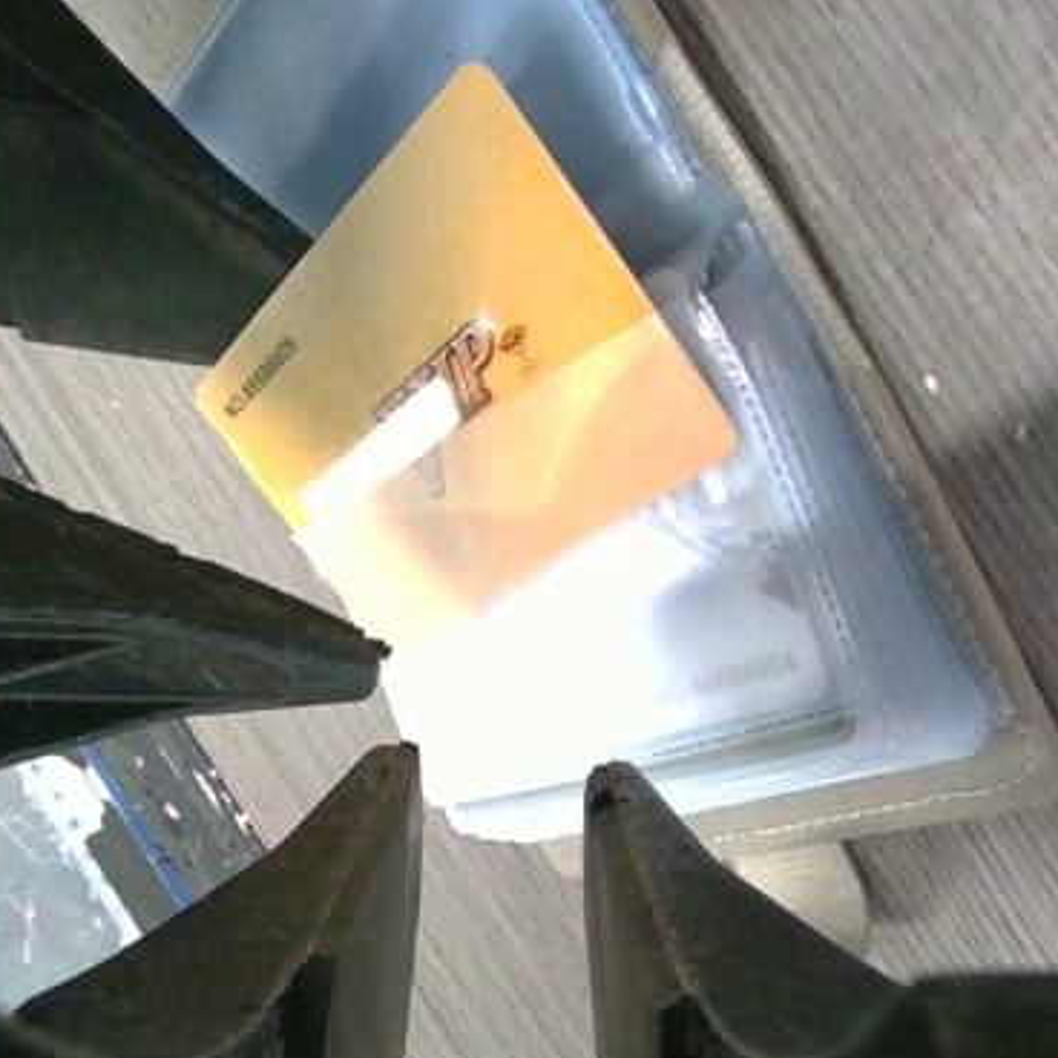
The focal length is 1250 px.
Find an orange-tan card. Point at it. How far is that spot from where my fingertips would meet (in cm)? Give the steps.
Where the fingertips would meet: pixel (497, 785), depth ≈ 14.9 cm
Orange-tan card: pixel (458, 401), depth ≈ 16.3 cm
Ahead = object depth − fingertip depth = 16.3 − 14.9 = 1.4 cm
Right of the fingertips ≈ -0.5 cm
Down from the fingertips ≈ -4.9 cm
Total distance = √(ahead² + right² + down²) = √(1.4² + (-0.5)² + (-4.9)²) = 5.1 cm
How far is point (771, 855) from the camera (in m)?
0.191
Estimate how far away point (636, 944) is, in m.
0.092
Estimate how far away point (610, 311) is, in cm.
14.5
